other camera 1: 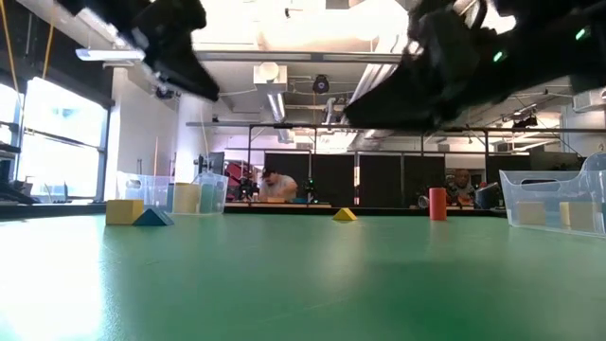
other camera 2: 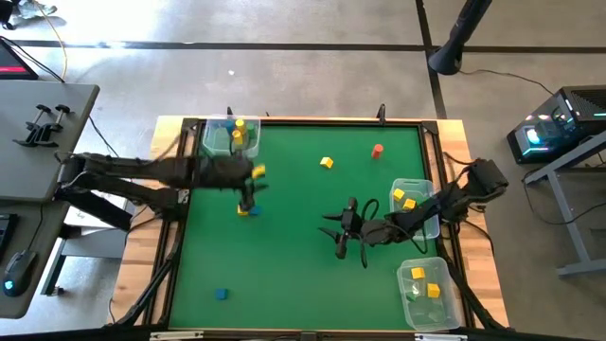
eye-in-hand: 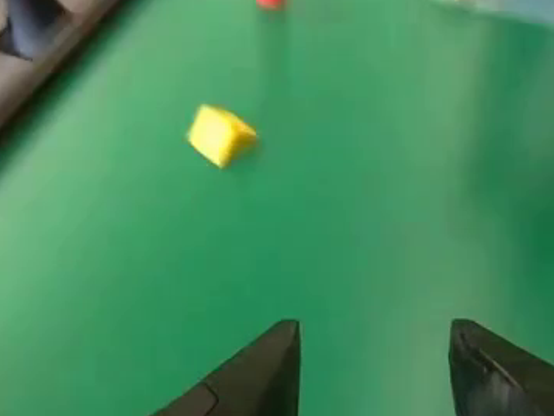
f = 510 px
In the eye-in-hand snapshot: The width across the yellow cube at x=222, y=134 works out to 0.046 m.
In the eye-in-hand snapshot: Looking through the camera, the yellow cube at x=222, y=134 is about 0.359 m away.
